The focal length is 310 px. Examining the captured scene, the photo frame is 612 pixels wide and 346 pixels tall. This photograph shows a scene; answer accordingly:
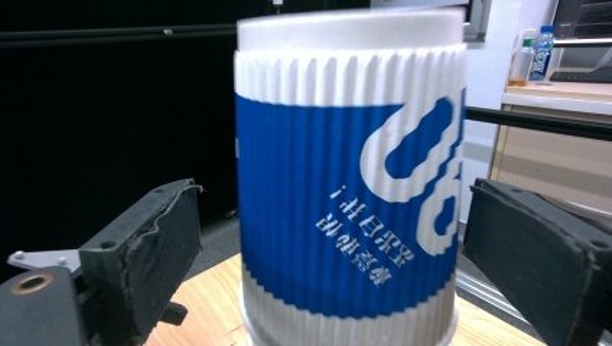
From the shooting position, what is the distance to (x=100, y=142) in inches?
40.35

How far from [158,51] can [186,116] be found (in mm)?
243

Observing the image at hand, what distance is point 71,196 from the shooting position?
3.338ft

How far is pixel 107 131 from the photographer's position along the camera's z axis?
1.031 metres

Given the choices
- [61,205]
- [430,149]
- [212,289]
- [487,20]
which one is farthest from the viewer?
[487,20]

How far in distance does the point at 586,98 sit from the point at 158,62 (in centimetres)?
148.0

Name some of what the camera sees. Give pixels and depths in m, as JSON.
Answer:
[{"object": "blue cup", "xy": [347, 202], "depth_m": 0.070}]

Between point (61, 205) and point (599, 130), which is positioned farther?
point (61, 205)

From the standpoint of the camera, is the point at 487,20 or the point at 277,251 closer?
the point at 277,251

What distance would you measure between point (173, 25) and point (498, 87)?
1.242 meters

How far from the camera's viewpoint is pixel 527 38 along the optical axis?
116.2 cm

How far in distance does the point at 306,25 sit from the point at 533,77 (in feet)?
5.111

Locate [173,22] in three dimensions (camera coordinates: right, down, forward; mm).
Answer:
(-452, -518, 1073)

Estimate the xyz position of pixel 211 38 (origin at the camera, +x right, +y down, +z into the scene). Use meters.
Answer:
(-0.352, -0.505, 1.171)

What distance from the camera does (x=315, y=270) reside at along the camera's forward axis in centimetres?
7.6

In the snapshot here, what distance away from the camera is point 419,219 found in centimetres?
7.4

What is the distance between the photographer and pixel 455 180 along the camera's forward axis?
80 millimetres

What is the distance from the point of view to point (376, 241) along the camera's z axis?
72 millimetres
